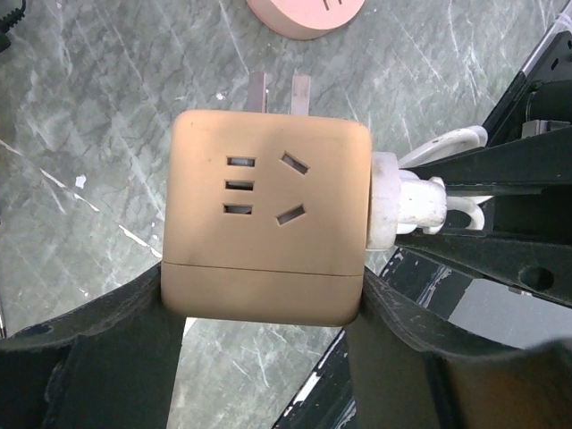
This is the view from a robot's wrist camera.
Question: Do you think the pink adapter or the tan socket at pixel 265,216 is closer to the camera?
Answer: tan socket

Question: Determine the physical width of the tan socket at pixel 265,216. Measure in m.
Answer: 0.053

